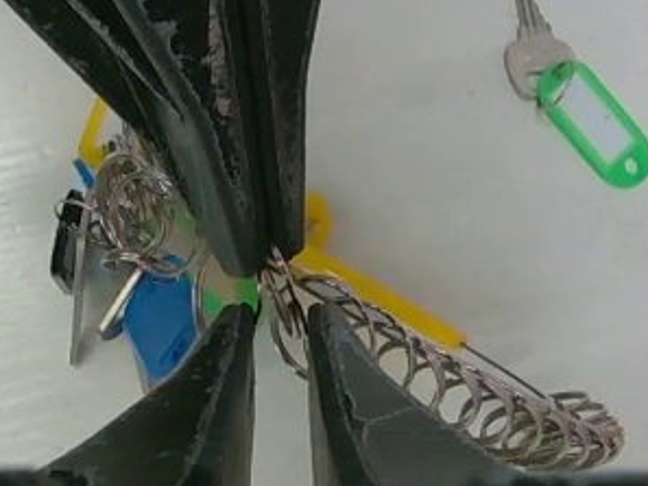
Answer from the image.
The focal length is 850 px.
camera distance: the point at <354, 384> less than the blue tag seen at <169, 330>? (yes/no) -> yes
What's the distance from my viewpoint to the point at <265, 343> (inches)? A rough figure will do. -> 10
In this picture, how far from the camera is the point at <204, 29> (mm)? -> 112
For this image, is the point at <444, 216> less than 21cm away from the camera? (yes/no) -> no
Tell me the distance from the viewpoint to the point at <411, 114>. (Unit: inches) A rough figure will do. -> 11
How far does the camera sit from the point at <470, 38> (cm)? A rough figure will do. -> 28
